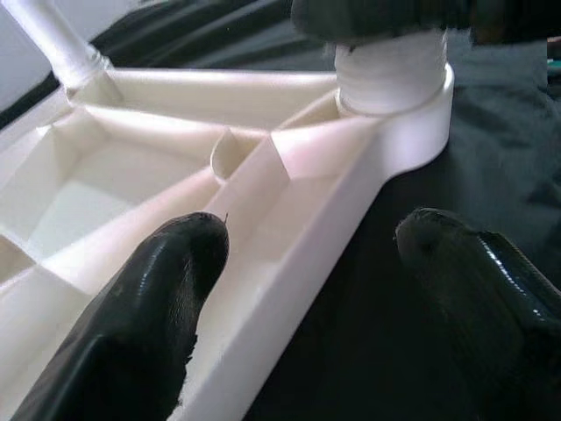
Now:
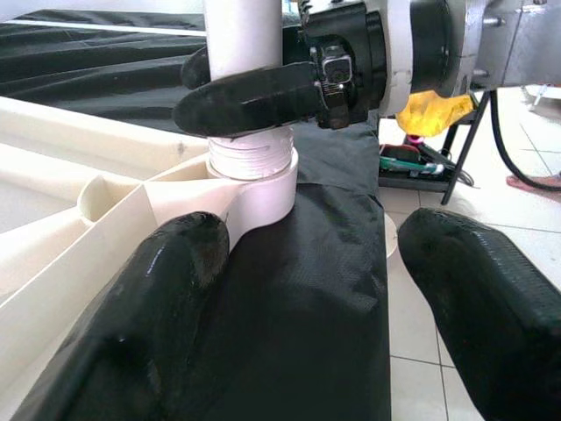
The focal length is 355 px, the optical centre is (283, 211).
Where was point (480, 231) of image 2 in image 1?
on the gripper
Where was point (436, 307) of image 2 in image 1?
on the gripper
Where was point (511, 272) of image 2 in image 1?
on the gripper
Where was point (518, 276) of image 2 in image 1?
on the gripper
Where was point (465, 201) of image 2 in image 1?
out of view
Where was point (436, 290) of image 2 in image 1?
on the gripper
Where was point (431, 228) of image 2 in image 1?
on the gripper
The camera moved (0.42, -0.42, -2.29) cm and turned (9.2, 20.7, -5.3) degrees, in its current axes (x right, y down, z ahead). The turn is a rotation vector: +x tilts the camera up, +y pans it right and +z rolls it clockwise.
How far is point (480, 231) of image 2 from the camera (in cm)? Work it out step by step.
Same point in image 1: it moves with the camera, so can't triangulate
Depth by eye ≈ 7.4 cm
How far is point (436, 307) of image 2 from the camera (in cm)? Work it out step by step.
Same point in image 1: it moves with the camera, so can't triangulate
Depth by eye ≈ 8.3 cm
